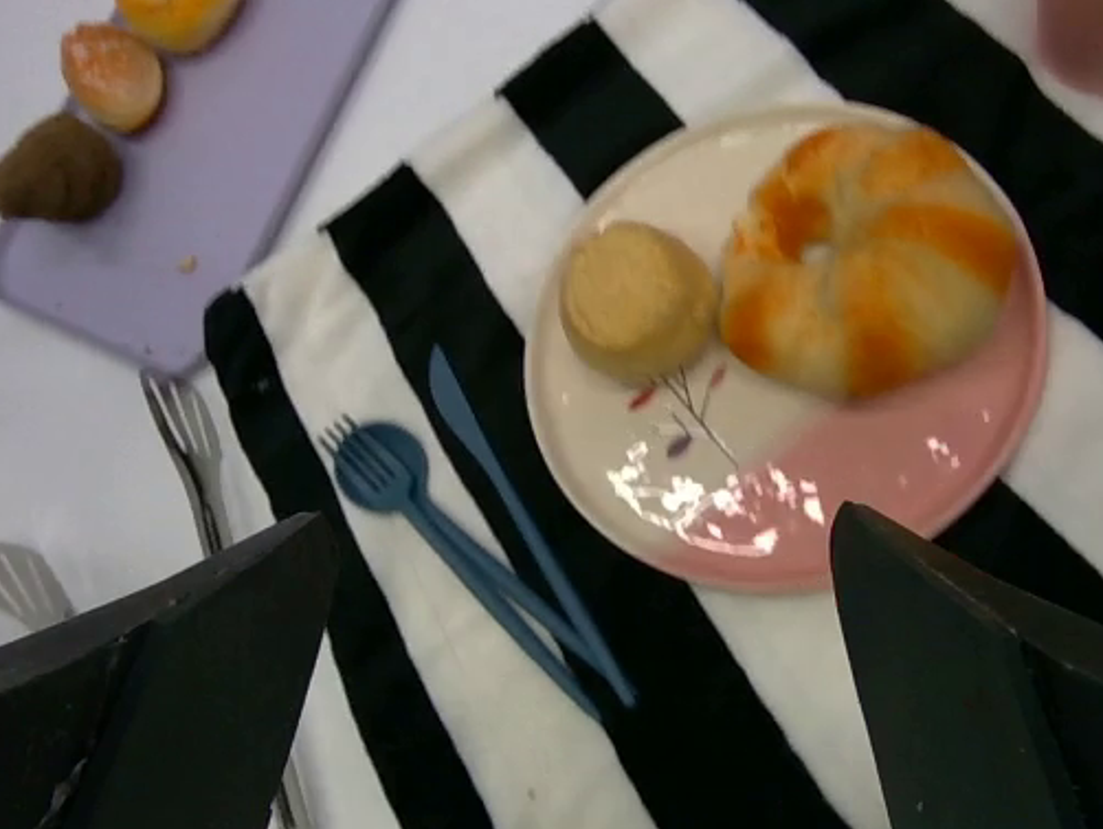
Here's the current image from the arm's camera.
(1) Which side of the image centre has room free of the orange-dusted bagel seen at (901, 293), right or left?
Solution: left
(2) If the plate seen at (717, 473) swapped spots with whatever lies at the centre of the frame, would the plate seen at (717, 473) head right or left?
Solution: left
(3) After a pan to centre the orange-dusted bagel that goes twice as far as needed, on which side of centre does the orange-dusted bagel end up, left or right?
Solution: left
